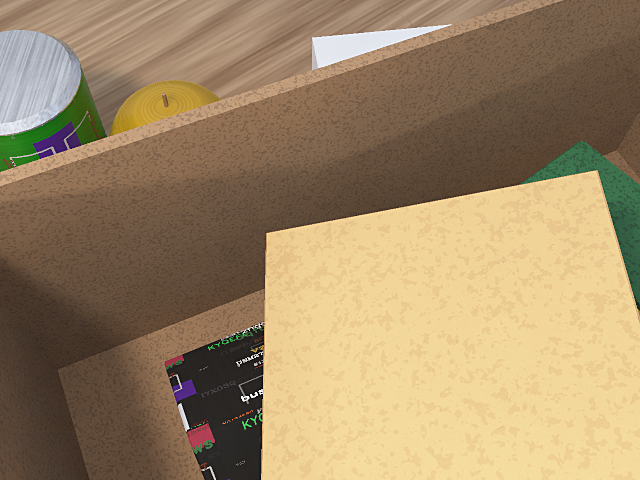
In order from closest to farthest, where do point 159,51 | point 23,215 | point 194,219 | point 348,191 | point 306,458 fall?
point 306,458, point 23,215, point 194,219, point 348,191, point 159,51

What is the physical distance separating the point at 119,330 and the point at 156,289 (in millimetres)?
40

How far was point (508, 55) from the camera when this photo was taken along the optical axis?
13.97 inches

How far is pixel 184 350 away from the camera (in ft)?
1.395

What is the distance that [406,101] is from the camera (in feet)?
1.147

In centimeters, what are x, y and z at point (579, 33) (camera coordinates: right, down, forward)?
(12.9, -10.3, 36.6)

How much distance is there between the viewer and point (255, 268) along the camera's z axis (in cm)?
42.1

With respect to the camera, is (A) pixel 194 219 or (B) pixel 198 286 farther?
(B) pixel 198 286

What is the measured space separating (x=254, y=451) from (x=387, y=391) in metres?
0.073

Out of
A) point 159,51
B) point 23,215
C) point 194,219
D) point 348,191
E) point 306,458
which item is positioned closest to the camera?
point 306,458

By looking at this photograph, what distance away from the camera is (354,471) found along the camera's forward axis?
26.1cm

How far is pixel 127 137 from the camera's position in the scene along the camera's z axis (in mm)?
293

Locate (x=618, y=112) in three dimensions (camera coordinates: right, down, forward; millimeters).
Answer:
(185, -79, 457)

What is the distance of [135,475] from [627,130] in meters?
0.371

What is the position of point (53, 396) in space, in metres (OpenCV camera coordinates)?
(-0.136, 0.080, 0.377)

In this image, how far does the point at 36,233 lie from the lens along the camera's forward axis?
31.2 centimetres

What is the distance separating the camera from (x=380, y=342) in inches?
11.18

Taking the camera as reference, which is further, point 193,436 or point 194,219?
point 194,219

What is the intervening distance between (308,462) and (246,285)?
0.178m

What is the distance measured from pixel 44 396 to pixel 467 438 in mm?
209

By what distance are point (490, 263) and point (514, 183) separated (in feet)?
0.668

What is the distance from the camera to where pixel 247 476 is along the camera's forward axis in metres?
0.314

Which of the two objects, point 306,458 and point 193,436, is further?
point 193,436
